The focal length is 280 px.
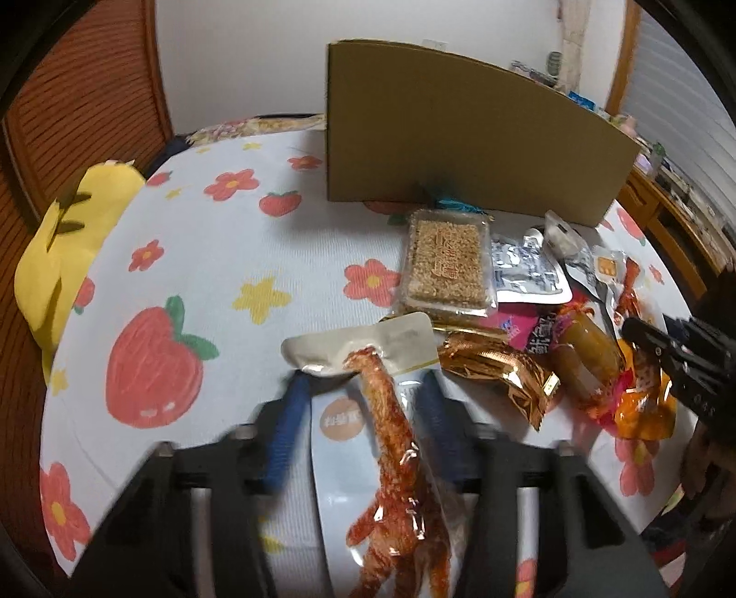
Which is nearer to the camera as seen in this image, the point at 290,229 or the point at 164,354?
the point at 164,354

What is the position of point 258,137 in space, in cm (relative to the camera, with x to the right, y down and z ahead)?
(-13.6, -21.2, 29.2)

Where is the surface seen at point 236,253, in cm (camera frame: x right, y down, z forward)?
(-8.6, -3.5, 17.1)

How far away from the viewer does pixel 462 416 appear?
0.09 meters

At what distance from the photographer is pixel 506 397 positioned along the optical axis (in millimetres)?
125

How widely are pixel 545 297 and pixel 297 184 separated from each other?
210 mm

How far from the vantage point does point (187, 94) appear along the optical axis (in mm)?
1217

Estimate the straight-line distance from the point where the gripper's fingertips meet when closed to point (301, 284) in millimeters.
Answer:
66

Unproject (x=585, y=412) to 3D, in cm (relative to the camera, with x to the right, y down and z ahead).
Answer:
(12.8, 6.3, 11.9)

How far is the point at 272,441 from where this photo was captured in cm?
7.4

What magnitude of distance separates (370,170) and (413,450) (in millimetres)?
178

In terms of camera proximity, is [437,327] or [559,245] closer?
[437,327]

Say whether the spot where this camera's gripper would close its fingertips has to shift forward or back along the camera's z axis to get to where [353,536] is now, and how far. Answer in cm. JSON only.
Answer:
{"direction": "back", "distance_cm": 4.7}

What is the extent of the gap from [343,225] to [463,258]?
8.7cm

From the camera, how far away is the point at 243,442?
0.230 ft

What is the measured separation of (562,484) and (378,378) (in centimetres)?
8.0

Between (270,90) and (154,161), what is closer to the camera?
(154,161)

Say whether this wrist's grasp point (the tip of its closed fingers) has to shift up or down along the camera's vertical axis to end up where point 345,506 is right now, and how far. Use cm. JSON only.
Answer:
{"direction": "down", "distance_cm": 4.6}

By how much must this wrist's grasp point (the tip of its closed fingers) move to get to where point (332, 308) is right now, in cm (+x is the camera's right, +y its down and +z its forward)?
(-1.7, -3.3, 2.0)

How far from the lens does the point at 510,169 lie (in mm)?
185

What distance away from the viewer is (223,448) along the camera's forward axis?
0.219 feet

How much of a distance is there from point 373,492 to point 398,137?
0.20m

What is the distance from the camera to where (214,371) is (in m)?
0.12

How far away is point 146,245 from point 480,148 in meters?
0.27

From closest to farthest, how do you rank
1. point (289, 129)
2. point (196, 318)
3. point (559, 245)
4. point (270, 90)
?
point (196, 318) < point (559, 245) < point (289, 129) < point (270, 90)

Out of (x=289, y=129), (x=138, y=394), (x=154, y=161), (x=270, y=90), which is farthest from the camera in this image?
(x=270, y=90)

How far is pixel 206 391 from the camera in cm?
11.7
